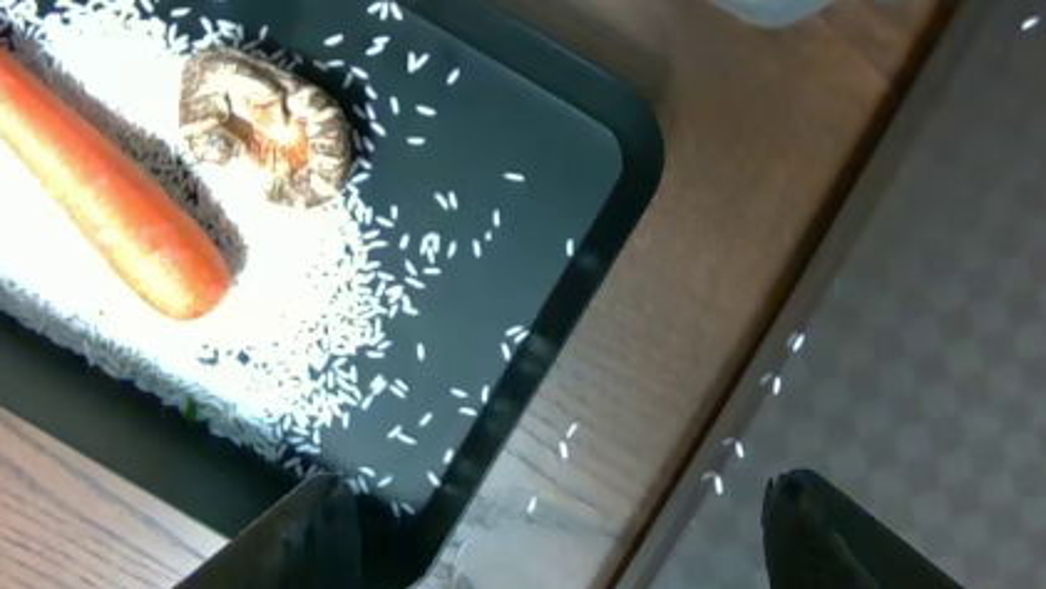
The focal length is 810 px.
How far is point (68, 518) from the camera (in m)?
0.300
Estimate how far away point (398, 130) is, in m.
0.289
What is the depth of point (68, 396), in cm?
28.3
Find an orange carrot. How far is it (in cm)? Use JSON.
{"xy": [145, 232], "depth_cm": 26.1}
